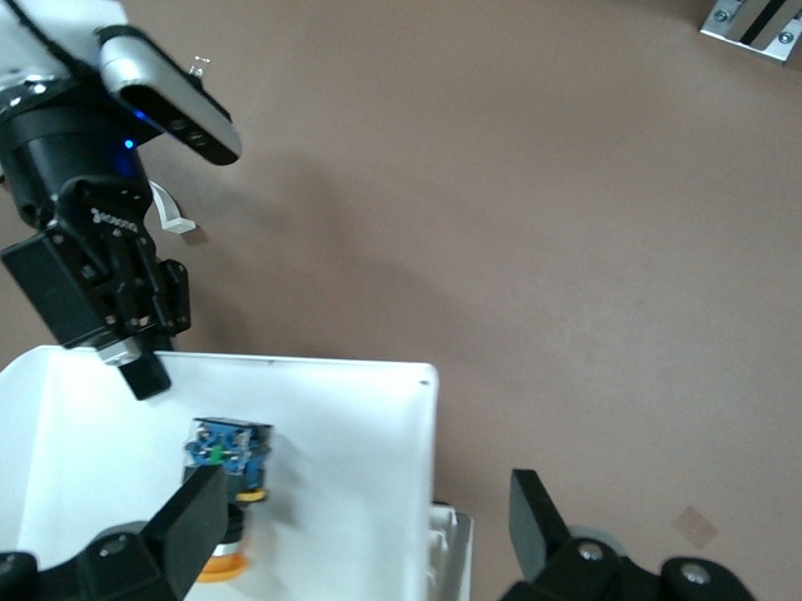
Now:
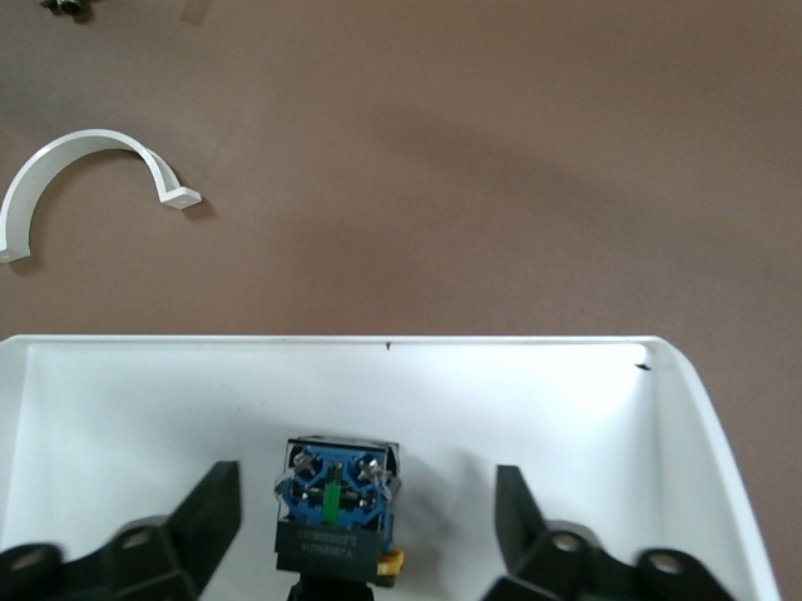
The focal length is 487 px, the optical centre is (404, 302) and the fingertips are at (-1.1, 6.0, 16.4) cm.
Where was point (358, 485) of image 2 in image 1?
[231, 447]
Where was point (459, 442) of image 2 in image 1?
[310, 427]
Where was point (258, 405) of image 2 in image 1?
[190, 397]
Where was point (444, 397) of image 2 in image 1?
[303, 396]
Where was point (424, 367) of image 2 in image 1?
[292, 378]
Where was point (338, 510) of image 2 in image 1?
[219, 461]
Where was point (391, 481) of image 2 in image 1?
[257, 447]
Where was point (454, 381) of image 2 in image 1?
[309, 385]
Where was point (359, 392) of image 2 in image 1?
[251, 390]
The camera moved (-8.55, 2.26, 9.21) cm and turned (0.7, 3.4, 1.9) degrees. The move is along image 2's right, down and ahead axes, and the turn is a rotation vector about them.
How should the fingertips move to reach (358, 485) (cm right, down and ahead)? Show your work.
Match in image 1: (231, 447)
Lens distortion: small
Corrected for the turn = (231, 447) rotated by (-0.7, -3.4, -1.9) degrees = (202, 463)
Shift in x = 202 - 358 = -156 px
Pixels from centre = 202 - 404 = -202 px
Depth = (focal length × move right - pixels from centre × move ahead) / shift = (487 × (-8.55) - (-202) × 9.21) / (-156) = (-4163.85 - (-1860.42)) / (-156) = -2303.43 / (-156) = 14.8 cm
Right of the camera = (x - centre x) × depth / focal length = (358 - 404) × 14.8 / 487 = -1.4 cm
Down from the camera = (y - centre y) × depth / focal length = (485 - 302) × 14.8 / 487 = 5.6 cm
From the fingertips = (right, down, depth) - fingertips = (-1.4, 5.6, 14.8) - (-1.1, 6.0, 16.4) = (-0.3, -0.4, -1.6) cm
Between the fingers? yes
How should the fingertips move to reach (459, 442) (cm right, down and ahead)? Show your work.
Match in image 1: (310, 427)
Lens distortion: small
Corrected for the turn = (310, 427) rotated by (-0.7, -3.4, -1.9) degrees = (284, 439)
Shift in x = 284 - 459 = -175 px
Pixels from centre = 284 - 404 = -120 px
Depth = (focal length × move right - pixels from centre × move ahead) / shift = (487 × (-8.55) - (-120) × 9.21) / (-175) = (-4163.85 - (-1105.2)) / (-175) = -3058.65 / (-175) = 17.5 cm
Right of the camera = (x - centre x) × depth / focal length = (459 - 404) × 17.5 / 487 = 2.0 cm
Down from the camera = (y - centre y) × depth / focal length = (442 - 302) × 17.5 / 487 = 5.0 cm
From the fingertips = (right, down, depth) - fingertips = (2.0, 5.0, 17.5) - (-1.1, 6.0, 16.4) = (3.1, -1.0, 1.1) cm
Between the fingers? maybe
